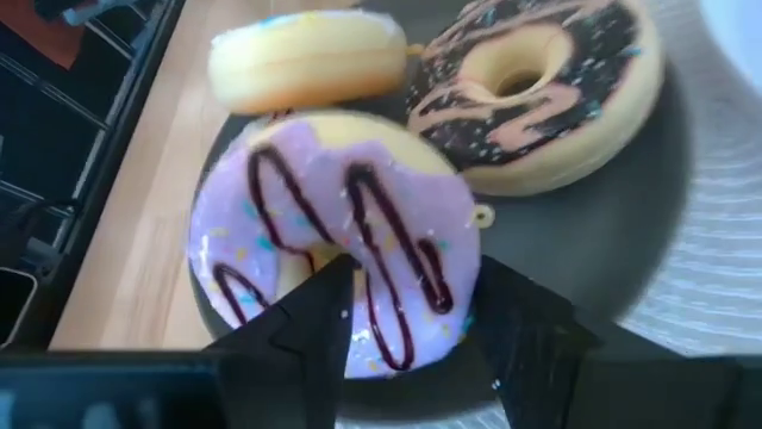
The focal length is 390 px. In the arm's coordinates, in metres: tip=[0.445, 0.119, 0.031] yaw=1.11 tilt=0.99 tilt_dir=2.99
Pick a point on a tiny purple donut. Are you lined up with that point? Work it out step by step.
Tiny purple donut: at (324, 180)
Spot straight below the gripper: (418, 278)
Offset right in the picture ~ -0.009 m
Offset up in the picture ~ 0.012 m
Picture right, in the arm's axes = (cos(yaw), sin(yaw)) = (cos(1.11), sin(1.11)) = (0.445, 0.896)
Picture up, in the arm's axes = (-sin(yaw), cos(yaw)) = (-0.896, 0.445)
Move = offset right * picture right + offset up * picture up = -0.009 * (0.445, 0.896) + 0.012 * (-0.896, 0.445) = (-0.015, -0.003) m
Target = tip + move = (0.445, 0.119) + (-0.015, -0.003) = (0.430, 0.116) m
Length of the move = sqrt((-0.015)**2 + (-0.003)**2) = 0.015 m
Lined up (within 0.02 m)? 0.015 < 0.02, so yes
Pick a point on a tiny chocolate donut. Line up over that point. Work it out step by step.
Tiny chocolate donut: at (532, 95)
Spot straight below the gripper: (418, 278)
Offset right in the picture ~ 0.041 m
Offset up in the picture ~ 0.050 m
Picture right, in the arm's axes = (cos(yaw), sin(yaw)) = (cos(1.11), sin(1.11)) = (0.445, 0.896)
Picture up, in the arm's axes = (-sin(yaw), cos(yaw)) = (-0.896, 0.445)
Move = offset right * picture right + offset up * picture up = 0.041 * (0.445, 0.896) + 0.050 * (-0.896, 0.445) = (-0.027, 0.059) m
Target = tip + move = (0.445, 0.119) + (-0.027, 0.059) = (0.418, 0.178) m
Length of the move = sqrt((-0.027)**2 + 0.059**2) = 0.065 m
Lined up to begin with (within 0.02 m)? 0.065 >= 0.02, so no
